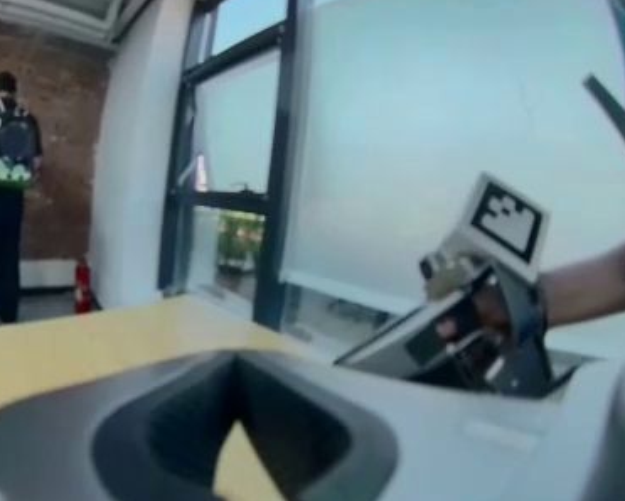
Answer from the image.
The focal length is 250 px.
Query: From the camera's point of view, which is nearer: the point at [427, 68] or the point at [160, 258]? Answer in a sentence.
Result: Looking at the point at [427, 68] and the point at [160, 258], the camera sits closer to the point at [427, 68].
Query: distance from camera to the point at [248, 161]? Use inches. Answer in a sentence.
Result: The camera is separated from the point at [248, 161] by 49.1 inches.
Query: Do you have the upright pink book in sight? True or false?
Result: False.
